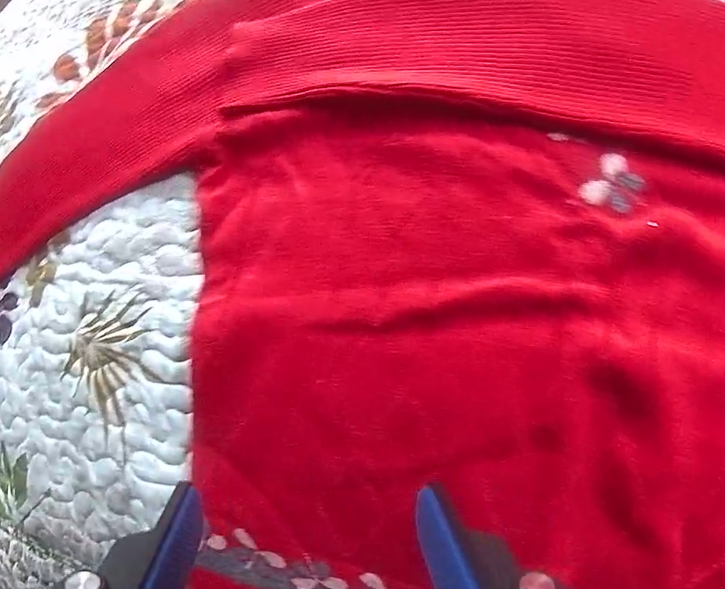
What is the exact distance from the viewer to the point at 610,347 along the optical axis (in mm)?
190

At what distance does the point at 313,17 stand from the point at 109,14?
222 mm

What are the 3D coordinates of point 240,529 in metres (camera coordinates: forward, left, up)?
(0.241, 0.067, -0.131)

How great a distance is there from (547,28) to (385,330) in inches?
7.36

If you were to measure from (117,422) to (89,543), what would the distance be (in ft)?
0.361

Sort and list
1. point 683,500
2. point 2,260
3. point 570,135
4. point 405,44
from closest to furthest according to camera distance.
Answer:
point 683,500
point 570,135
point 405,44
point 2,260

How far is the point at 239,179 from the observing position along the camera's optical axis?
0.273 m

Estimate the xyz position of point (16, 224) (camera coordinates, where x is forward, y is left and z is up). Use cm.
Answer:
(32.0, 27.9, 7.1)

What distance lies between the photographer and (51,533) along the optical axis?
0.289 metres

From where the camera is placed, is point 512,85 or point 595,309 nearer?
point 595,309

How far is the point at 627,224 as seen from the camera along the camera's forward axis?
199 mm

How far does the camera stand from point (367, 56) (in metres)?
0.253

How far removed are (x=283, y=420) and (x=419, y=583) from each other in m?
0.110

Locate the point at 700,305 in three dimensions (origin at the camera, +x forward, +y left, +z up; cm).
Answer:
(18.1, -15.5, 0.3)

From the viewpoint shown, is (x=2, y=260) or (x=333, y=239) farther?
(x=2, y=260)

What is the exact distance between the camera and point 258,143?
0.271 m

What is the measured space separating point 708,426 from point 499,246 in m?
0.128

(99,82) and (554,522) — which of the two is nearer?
(554,522)

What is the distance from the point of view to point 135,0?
33.7 cm

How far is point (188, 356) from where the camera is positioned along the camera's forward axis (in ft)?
0.872

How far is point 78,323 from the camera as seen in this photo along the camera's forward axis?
0.957 ft

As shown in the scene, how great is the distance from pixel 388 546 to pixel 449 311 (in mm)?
119

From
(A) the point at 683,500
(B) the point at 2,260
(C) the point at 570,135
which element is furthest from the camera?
(B) the point at 2,260
